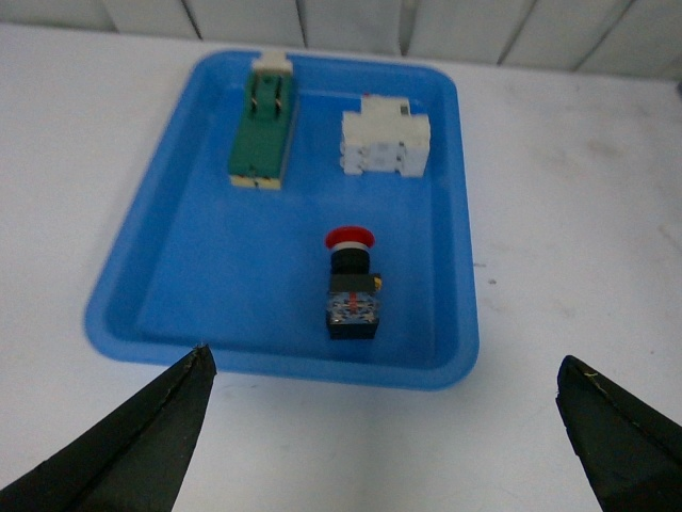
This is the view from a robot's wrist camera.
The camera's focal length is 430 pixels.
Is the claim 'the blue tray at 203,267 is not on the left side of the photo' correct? no
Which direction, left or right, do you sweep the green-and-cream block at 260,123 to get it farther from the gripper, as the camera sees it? left
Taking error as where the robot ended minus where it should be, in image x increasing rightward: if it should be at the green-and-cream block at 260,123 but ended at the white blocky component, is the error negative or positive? positive
